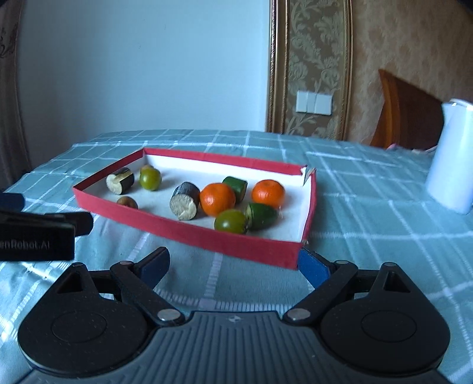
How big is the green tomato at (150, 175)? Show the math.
Real size ≈ 3.4 cm
Edges: (148, 190), (152, 167)
Apparent size = √((152 − 148)² + (190 − 167)²) = 23 px
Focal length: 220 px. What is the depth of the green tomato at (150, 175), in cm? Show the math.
Distance from the camera = focal length × real size / apparent size = 220 × 3.4 / 23 = 32.5 cm
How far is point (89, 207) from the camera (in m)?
0.267
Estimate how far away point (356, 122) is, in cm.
98.4
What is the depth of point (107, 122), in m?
0.829
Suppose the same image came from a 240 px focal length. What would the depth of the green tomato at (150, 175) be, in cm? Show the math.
Distance from the camera = focal length × real size / apparent size = 240 × 3.4 / 23 = 35.5 cm
